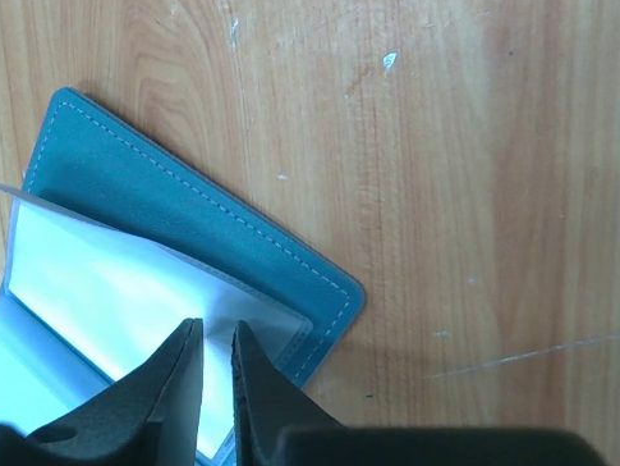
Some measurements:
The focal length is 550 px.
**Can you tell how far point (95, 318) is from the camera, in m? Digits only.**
0.162

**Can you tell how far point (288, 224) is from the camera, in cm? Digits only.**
14.3

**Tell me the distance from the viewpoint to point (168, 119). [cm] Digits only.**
14.9

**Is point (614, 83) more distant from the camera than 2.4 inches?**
Yes

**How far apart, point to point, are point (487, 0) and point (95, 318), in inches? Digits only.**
5.2

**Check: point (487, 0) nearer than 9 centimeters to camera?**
No

